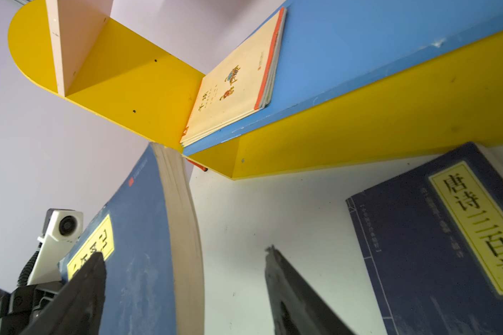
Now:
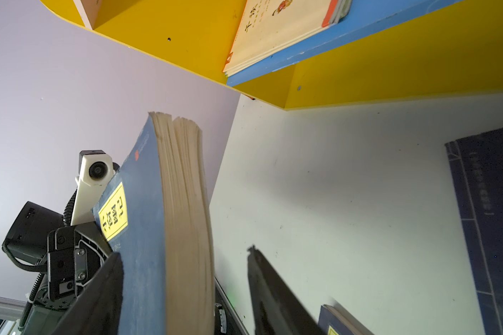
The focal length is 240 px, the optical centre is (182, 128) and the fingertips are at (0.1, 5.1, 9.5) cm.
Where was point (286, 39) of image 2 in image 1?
[230, 117]
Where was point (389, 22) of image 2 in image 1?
[296, 109]
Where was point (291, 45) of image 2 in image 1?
[233, 122]
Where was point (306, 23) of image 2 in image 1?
[243, 106]
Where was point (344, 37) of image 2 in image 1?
[269, 117]
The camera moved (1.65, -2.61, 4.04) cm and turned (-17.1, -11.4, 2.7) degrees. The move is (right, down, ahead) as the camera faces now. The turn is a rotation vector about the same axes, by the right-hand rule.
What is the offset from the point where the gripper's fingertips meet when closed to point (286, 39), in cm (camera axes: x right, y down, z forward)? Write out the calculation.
Match in image 1: (230, 117)
Lens distortion: small
Corrected for the turn = (230, 117) rotated by (17.1, 11.4, -2.7) degrees = (285, 35)
Parallax in y = 35 − 39 = -4 px, too small to triangulate
Estimated depth ≈ 26.3 cm
Right of the camera ≈ 11.5 cm
Down from the camera ≈ -9.2 cm
From the fingertips = (right, down, depth) − fingertips = (11.5, -9.2, 26.3) − (0.1, 5.1, 9.5) = (11.4, -14.3, 16.8) cm
Between the fingers? no
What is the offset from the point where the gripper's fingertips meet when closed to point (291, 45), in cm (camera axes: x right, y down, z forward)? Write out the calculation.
Match in image 1: (233, 122)
Lens distortion: small
Corrected for the turn = (233, 122) rotated by (17.1, 11.4, -2.7) degrees = (289, 40)
Parallax in y = 40 − 45 = -5 px, too small to triangulate
Estimated depth ≈ 26.5 cm
Right of the camera ≈ 12.1 cm
Down from the camera ≈ -8.6 cm
From the fingertips = (right, down, depth) − fingertips = (12.1, -8.6, 26.5) − (0.1, 5.1, 9.5) = (12.0, -13.7, 17.0) cm
Between the fingers? no
